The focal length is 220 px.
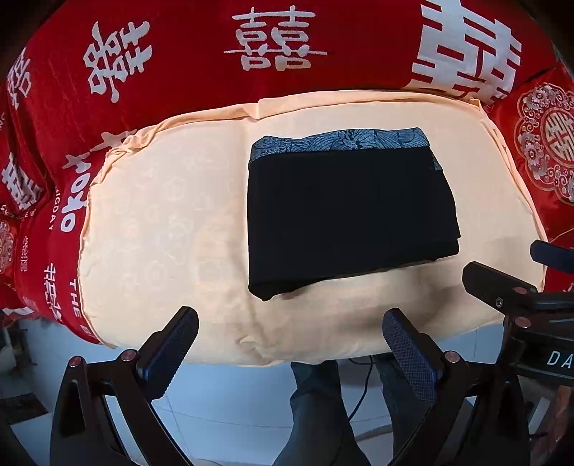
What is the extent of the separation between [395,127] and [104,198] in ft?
2.176

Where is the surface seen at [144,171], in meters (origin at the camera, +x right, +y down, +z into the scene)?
(-0.315, -0.160, 0.391)

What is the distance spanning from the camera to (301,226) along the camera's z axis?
0.256 metres

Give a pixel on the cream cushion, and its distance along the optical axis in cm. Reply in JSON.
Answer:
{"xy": [161, 229], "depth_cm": 36.0}

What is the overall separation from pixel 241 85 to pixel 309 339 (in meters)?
0.487

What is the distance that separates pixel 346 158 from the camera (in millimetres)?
265

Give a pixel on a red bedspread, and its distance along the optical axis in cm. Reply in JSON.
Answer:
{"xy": [187, 82], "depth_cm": 32.6}

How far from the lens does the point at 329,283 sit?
31.4 cm

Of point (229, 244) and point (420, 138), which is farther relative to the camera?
point (229, 244)

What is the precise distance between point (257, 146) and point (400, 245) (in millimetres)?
230

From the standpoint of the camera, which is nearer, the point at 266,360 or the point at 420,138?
the point at 420,138

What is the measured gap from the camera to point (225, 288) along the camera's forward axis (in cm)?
33.6

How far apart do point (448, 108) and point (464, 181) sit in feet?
0.664

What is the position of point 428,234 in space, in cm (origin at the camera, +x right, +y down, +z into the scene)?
(17.3, -1.1, 23.5)

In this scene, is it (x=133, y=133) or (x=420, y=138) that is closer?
(x=420, y=138)

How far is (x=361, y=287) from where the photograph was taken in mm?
308

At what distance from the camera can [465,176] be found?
1.022 feet

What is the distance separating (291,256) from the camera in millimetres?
252

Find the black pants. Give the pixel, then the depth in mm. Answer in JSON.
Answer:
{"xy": [344, 219], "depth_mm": 251}

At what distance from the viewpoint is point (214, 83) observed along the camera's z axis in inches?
13.51
